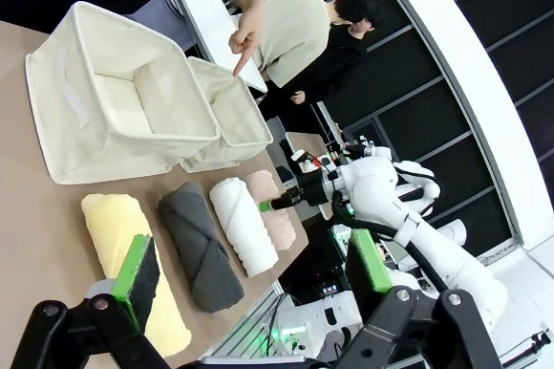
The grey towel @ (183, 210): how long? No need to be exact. roughly 20 cm
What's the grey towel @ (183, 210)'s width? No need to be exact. roughly 7 cm
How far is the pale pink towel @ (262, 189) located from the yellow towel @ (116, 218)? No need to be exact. roughly 54 cm
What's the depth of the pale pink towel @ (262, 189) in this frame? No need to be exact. roughly 90 cm
